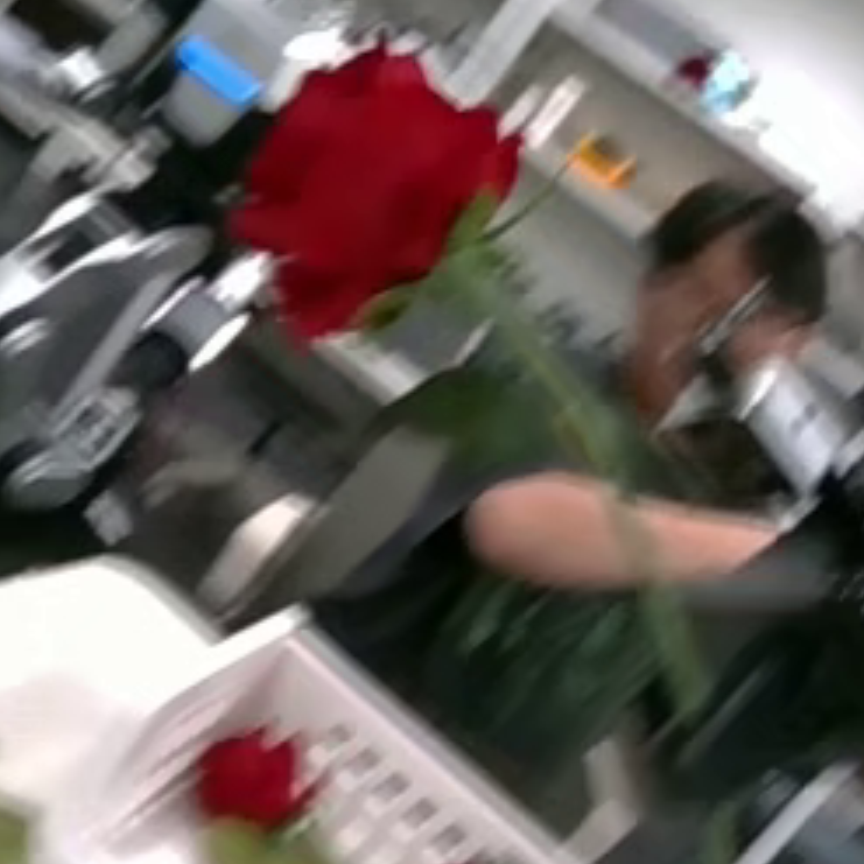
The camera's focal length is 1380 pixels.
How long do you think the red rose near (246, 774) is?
77 millimeters
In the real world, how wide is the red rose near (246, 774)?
53 millimeters
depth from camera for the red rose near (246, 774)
842 millimeters
